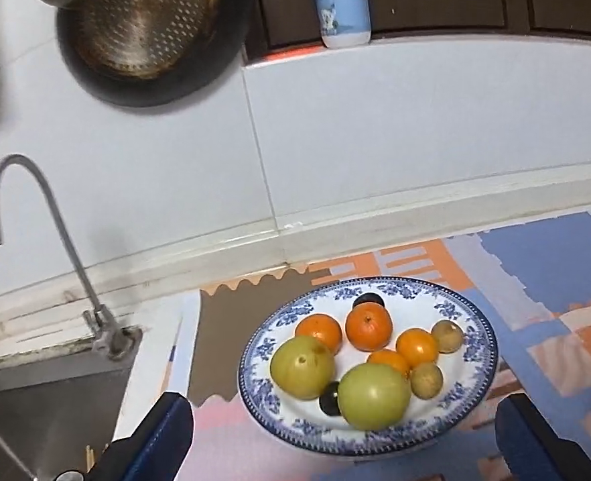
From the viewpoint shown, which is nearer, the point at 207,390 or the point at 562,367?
the point at 562,367

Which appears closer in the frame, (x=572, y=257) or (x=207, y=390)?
(x=207, y=390)

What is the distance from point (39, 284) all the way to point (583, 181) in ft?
2.622

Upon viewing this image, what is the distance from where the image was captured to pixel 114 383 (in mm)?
386

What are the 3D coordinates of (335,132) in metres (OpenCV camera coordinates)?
(0.044, -0.125, 0.464)

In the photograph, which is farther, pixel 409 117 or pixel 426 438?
pixel 409 117

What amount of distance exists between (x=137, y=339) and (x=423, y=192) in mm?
390

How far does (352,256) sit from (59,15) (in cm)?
44.5

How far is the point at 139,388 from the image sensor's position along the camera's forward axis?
14.29 inches

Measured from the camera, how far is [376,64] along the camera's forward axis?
43.2cm

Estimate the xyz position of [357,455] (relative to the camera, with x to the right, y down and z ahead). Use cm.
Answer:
(3.8, 13.7, 23.6)

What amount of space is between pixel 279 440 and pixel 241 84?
1.171 feet

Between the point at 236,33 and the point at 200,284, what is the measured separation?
0.984 feet

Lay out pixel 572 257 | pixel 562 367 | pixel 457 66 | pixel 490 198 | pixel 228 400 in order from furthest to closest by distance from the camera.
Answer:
pixel 490 198 > pixel 457 66 > pixel 572 257 > pixel 228 400 > pixel 562 367

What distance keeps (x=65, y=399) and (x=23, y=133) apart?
0.320 meters

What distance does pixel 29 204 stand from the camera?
18.14 inches

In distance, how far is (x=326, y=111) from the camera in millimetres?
453

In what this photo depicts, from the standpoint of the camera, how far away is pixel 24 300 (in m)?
0.508

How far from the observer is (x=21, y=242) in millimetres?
480

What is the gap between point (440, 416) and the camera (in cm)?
25.0

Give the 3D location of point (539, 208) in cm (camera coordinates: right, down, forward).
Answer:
(33.8, -5.2, 50.3)

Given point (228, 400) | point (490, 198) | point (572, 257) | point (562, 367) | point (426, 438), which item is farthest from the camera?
point (490, 198)

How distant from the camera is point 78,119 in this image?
0.426 metres
